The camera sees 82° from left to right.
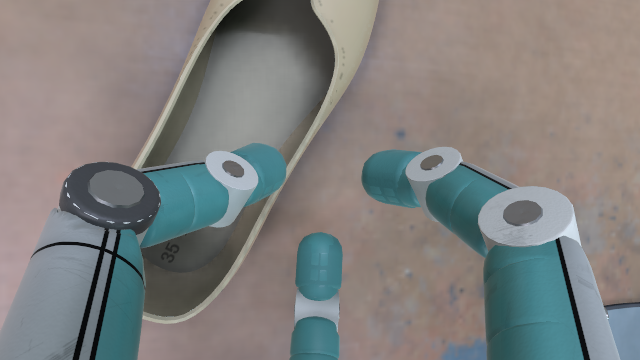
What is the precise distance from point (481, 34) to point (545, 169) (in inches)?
4.01

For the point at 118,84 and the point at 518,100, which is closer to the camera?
the point at 118,84

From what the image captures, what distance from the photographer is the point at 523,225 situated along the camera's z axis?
0.07 meters

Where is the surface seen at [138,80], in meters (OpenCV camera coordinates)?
(-0.090, -0.049, 0.182)

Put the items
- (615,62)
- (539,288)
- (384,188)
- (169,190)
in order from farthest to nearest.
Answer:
(615,62)
(384,188)
(169,190)
(539,288)

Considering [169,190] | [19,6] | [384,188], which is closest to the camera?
[169,190]

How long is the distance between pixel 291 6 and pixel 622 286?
308 millimetres

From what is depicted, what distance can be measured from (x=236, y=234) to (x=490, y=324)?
0.455 ft

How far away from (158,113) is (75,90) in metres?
0.04

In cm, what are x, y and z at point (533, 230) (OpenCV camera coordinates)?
(4.1, 1.0, 7.1)

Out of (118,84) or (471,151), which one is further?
(471,151)

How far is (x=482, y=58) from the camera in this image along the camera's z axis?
236mm

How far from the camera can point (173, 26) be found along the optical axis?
0.19m

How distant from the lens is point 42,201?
172 mm

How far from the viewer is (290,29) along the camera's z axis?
0.20 meters

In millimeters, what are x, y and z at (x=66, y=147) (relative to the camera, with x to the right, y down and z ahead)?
(-121, -15, 174)

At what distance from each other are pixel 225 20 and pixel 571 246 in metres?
0.18

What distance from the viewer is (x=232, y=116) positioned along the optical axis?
0.615 feet

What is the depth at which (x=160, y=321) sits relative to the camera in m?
0.14

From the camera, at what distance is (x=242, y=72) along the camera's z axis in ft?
0.62

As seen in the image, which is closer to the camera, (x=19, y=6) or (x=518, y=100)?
(x=19, y=6)

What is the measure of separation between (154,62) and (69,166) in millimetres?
65

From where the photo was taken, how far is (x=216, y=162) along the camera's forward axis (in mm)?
102
